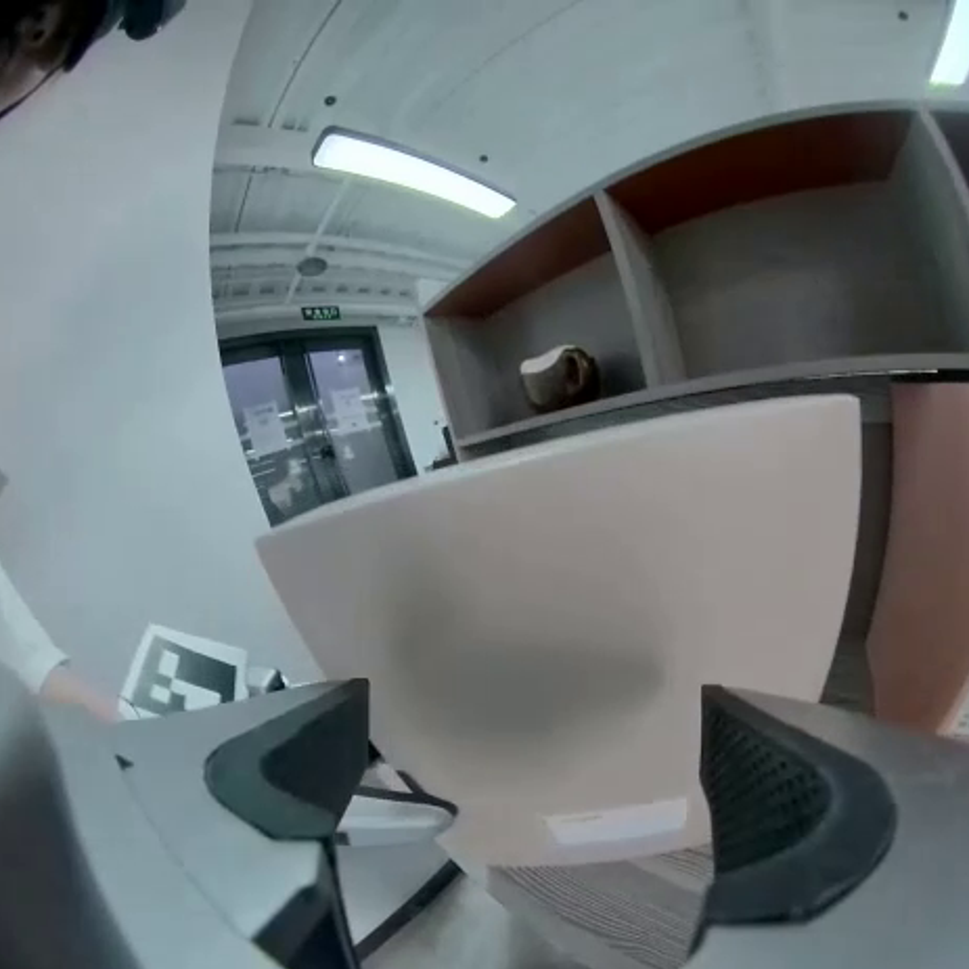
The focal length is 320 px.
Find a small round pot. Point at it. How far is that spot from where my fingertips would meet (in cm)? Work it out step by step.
Where the fingertips would meet: pixel (503, 680), depth: about 10.7 cm
Small round pot: pixel (561, 377), depth: about 34.5 cm
Ahead = object depth - fingertip depth = 34.5 - 10.7 = 23.8 cm
Right of the fingertips: about 5.3 cm
Down from the fingertips: about -23.3 cm
Total distance = sqrt(ahead^2 + right^2 + down^2) = sqrt(23.8^2 + 5.3^2 + (-23.3)^2) = 33.7 cm
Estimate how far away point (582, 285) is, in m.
0.382
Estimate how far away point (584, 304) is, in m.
0.393
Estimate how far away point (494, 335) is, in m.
0.508
